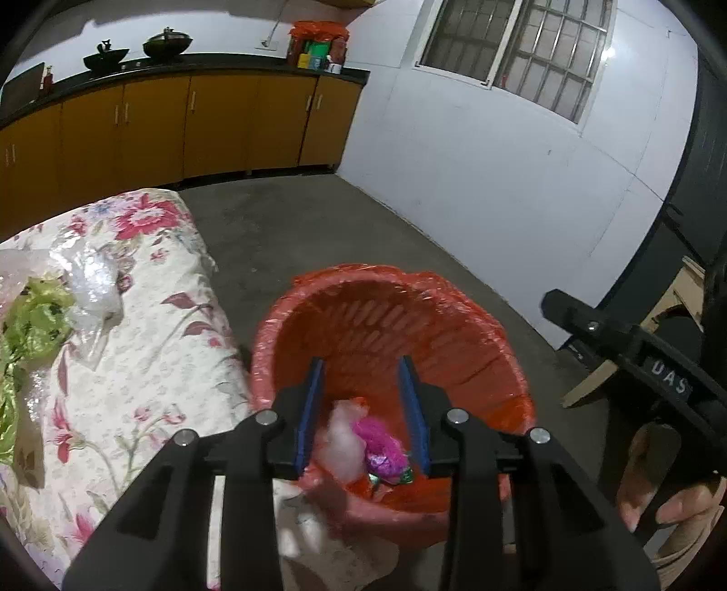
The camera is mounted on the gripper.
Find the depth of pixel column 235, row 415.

About 16.3 cm.

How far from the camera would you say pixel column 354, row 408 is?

About 37.3 cm.

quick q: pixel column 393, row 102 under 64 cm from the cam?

No.

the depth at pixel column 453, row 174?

About 135.5 cm.

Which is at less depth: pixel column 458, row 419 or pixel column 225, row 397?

Pixel column 458, row 419.

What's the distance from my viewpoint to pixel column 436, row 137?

About 134.8 cm.

